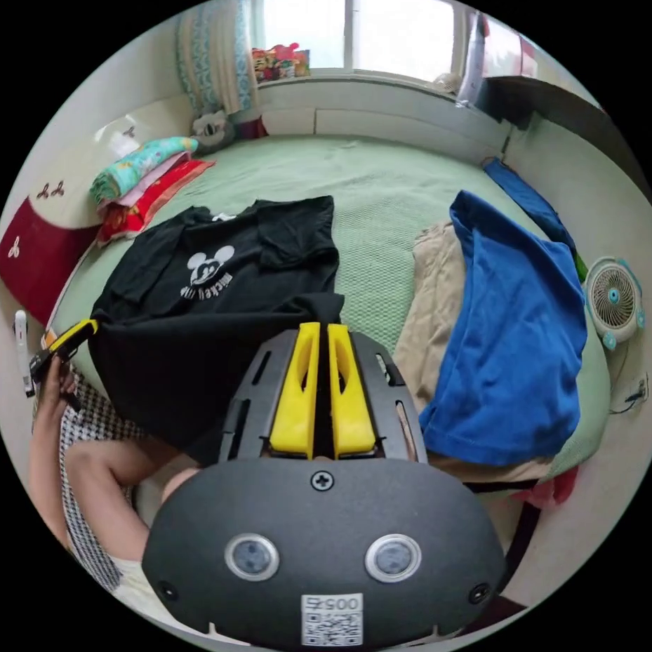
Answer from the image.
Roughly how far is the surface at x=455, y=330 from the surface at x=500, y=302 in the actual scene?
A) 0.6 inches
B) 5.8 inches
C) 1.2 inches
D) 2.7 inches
D
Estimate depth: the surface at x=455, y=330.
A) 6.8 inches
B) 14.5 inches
A
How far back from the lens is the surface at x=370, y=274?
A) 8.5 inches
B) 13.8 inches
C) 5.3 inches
B
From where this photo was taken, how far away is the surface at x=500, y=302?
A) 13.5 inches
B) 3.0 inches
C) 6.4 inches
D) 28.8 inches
C
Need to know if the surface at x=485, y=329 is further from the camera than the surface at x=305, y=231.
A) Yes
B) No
B
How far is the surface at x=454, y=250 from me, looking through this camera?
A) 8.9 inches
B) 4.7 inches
A
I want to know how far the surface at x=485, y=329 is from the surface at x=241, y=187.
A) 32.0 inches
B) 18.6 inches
A
